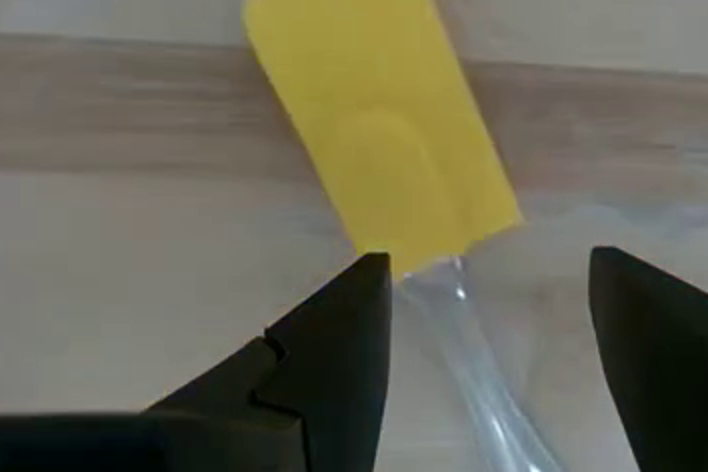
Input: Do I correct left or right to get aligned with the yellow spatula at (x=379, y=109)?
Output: left
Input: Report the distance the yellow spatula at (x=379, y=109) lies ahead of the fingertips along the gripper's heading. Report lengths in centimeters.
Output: 1.8
